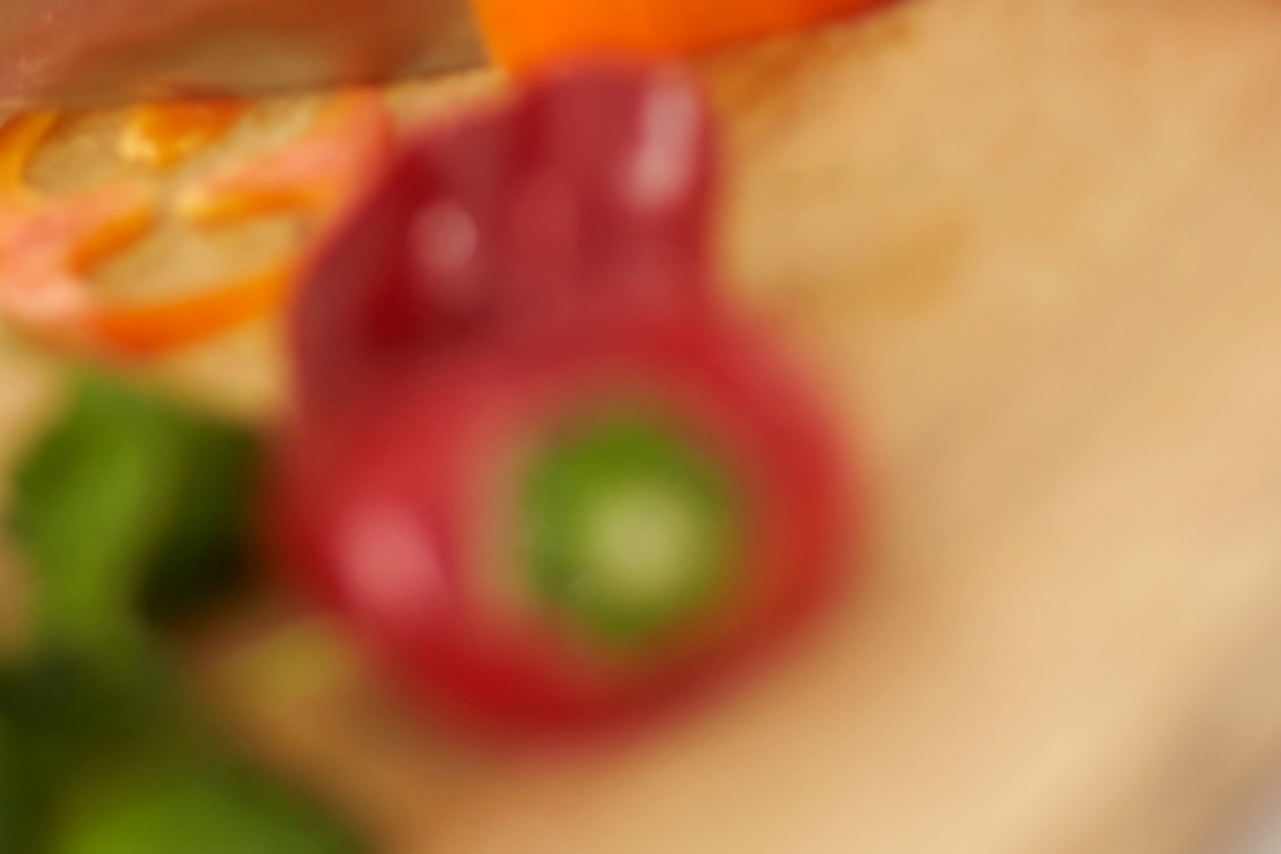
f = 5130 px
Question: How wide is the green pepper core located at column 629, row 529, for grasping purposes, in centimeters?
Answer: 2.5 cm

Question: Compute the depth of the green pepper core located at column 629, row 529 in camera coordinates. Report lengths in centimeters.
Answer: 54.7 cm

